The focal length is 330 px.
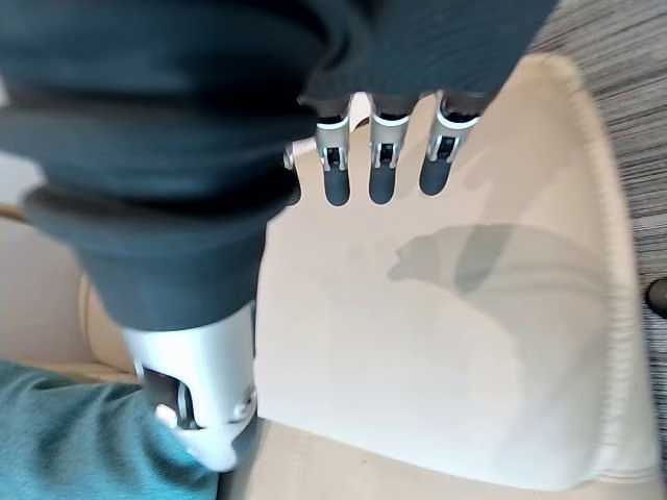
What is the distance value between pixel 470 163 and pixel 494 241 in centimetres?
5.0

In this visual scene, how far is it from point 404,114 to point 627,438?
0.21 metres

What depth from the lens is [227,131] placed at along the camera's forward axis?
47 millimetres

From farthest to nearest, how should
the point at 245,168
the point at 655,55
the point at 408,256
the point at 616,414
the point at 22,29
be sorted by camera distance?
1. the point at 655,55
2. the point at 408,256
3. the point at 616,414
4. the point at 245,168
5. the point at 22,29

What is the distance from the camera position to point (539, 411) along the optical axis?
185 millimetres

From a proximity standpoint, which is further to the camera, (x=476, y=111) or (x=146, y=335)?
(x=476, y=111)

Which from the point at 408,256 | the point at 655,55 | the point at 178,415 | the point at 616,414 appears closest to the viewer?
the point at 178,415

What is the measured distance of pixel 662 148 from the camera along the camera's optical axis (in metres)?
0.50

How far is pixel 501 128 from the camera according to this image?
0.616 feet

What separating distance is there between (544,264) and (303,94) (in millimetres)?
175

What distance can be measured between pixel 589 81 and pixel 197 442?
0.80 metres

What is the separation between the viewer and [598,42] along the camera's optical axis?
0.58 meters

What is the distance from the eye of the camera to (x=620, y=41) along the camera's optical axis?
0.56 m

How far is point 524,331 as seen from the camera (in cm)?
18.5

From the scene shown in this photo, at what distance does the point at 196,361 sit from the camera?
70 millimetres

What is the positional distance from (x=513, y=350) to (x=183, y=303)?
192 millimetres

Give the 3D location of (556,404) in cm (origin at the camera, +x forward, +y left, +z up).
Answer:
(18.0, -13.0, -7.5)

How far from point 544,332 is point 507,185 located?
0.275 ft

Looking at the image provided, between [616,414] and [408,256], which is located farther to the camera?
[408,256]

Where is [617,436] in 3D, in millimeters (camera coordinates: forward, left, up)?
(174, -160, -91)

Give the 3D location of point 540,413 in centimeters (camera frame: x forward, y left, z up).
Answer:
(18.5, -12.4, -8.2)

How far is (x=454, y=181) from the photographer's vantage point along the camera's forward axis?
211 millimetres
